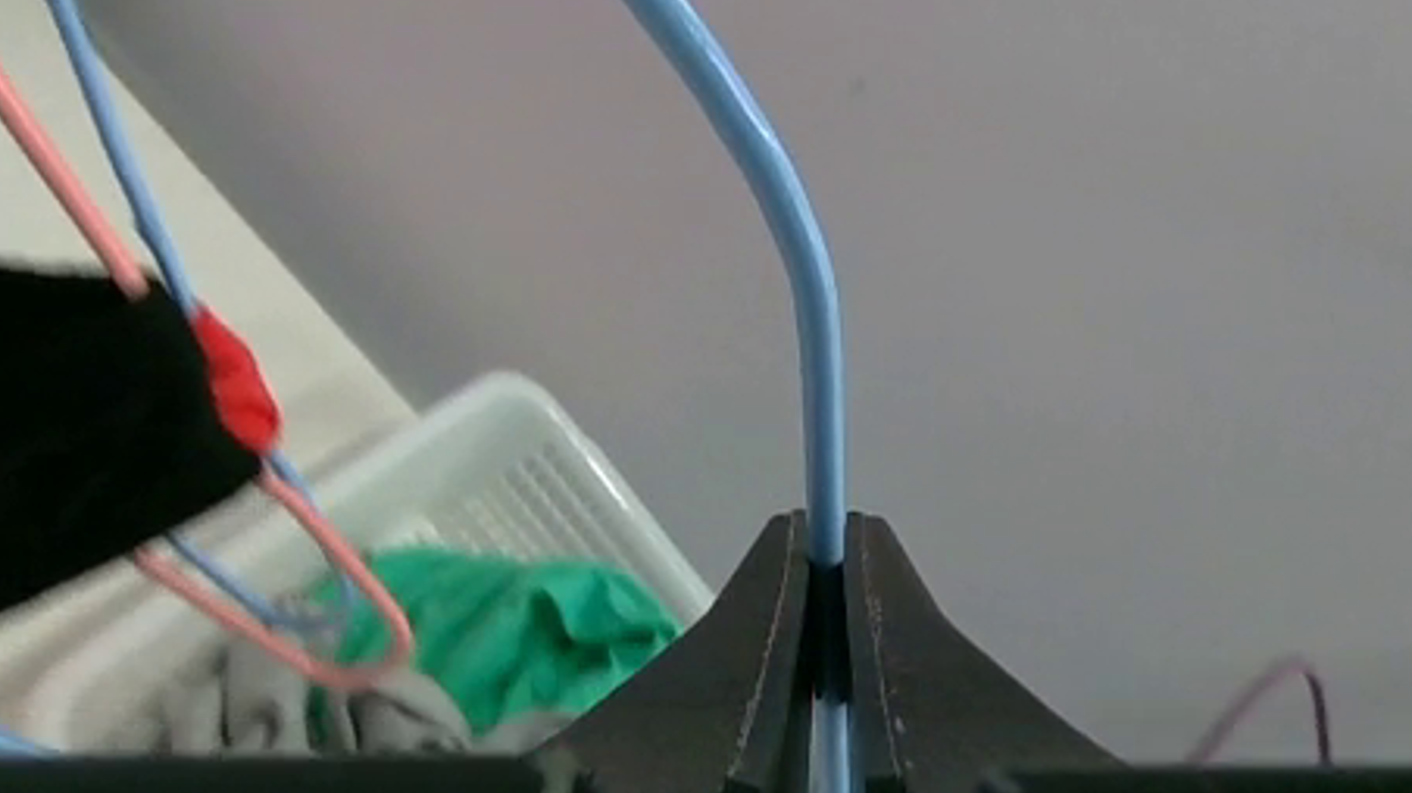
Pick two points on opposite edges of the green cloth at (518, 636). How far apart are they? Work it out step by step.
True span: about 7.3 cm
Edges: (512, 713), (525, 564)
Span in the image = sqrt((525 - 512)^2 + (713 - 564)^2) = 150 px
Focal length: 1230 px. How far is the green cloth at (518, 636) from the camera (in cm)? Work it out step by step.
Depth = focal length * true span / span in the image = 1230 * 7.3 / 150 = 59.9 cm
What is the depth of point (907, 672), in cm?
9.4
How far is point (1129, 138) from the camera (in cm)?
65.0
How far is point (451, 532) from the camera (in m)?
0.712
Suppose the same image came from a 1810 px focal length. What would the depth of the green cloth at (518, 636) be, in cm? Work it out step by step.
Depth = focal length * true span / span in the image = 1810 * 7.3 / 150 = 88.1 cm
